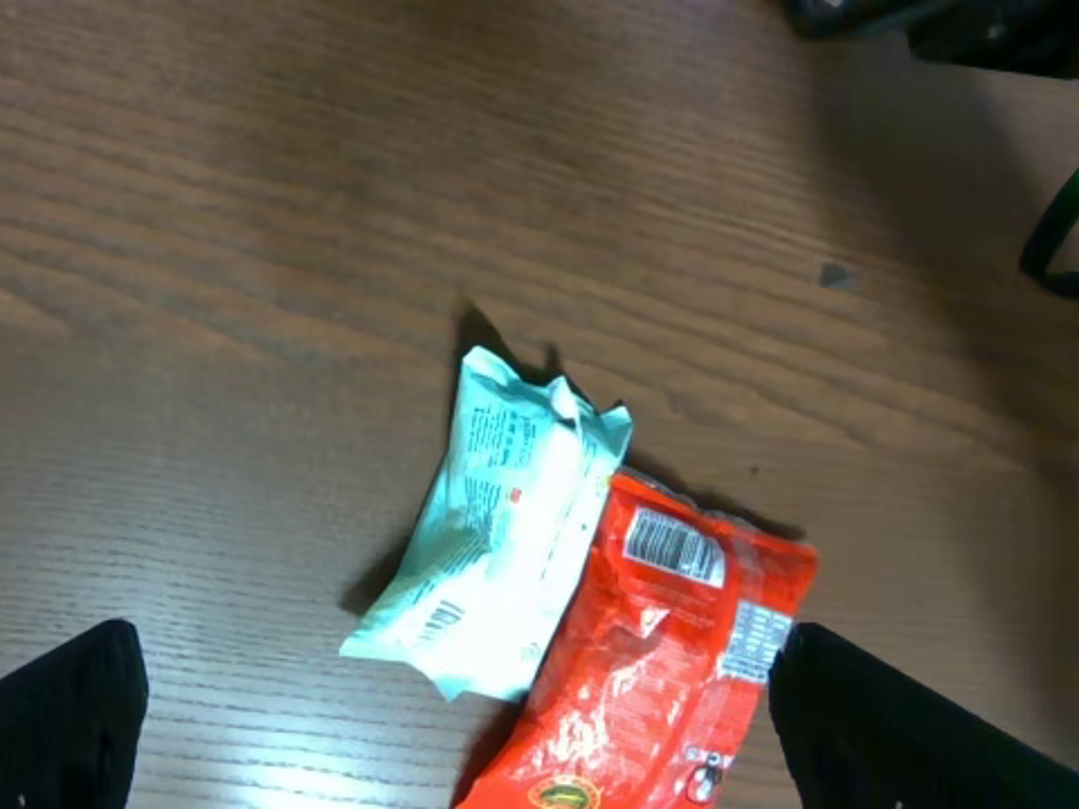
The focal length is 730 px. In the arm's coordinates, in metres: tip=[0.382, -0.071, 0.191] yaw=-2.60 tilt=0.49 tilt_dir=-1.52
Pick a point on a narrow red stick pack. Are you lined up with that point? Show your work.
Narrow red stick pack: at (630, 733)
Spot straight below the gripper: (327, 477)
Offset right in the picture ≈ 0.117 m
Offset up in the picture ≈ -0.101 m
Picture right, in the arm's axes = (cos(yaw), sin(yaw)) = (cos(-2.60), sin(-2.60)) = (-0.857, -0.516)
Picture up, in the arm's axes = (-sin(yaw), cos(yaw)) = (0.516, -0.857)
Move = offset right × picture right + offset up × picture up = 0.117 × (-0.857, -0.516) + (-0.101) × (0.516, -0.857) = (-0.152, 0.026) m
Goal = tip + move = (0.382, -0.071) + (-0.152, 0.026) = (0.230, -0.045) m
Distance to move = √((-0.152)² + 0.026²) = 0.154 m
Lined up (within 0.02 m)? 0.154 ≥ 0.02, so no
